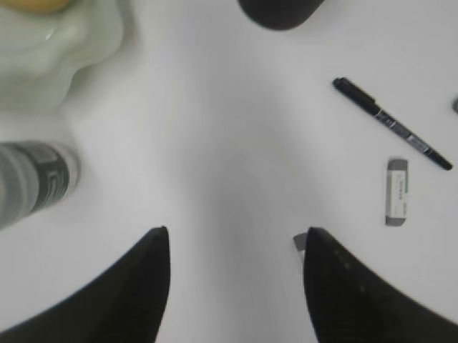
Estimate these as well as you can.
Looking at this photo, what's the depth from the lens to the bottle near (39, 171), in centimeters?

Depth: 23.5cm.

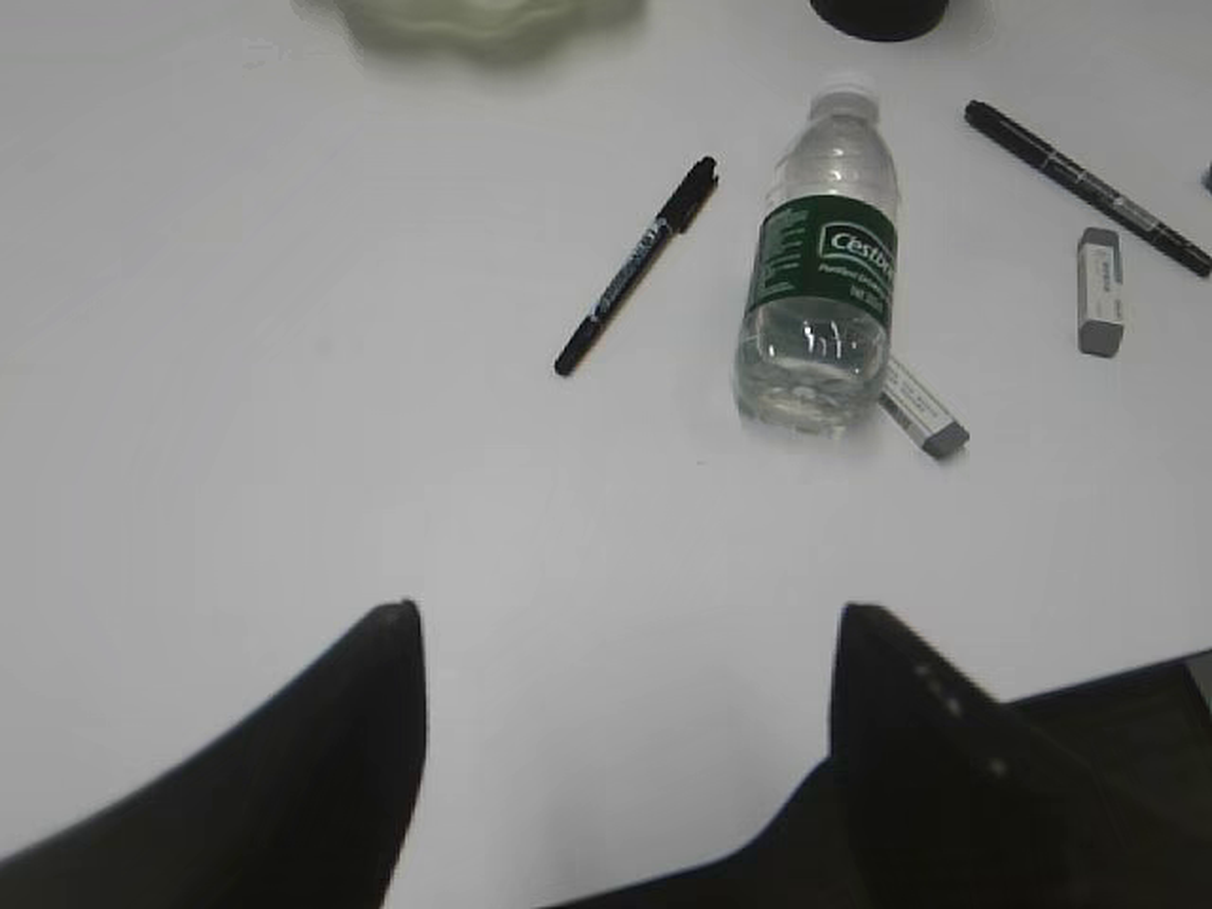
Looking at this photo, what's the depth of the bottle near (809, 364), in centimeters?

Depth: 35.7cm.

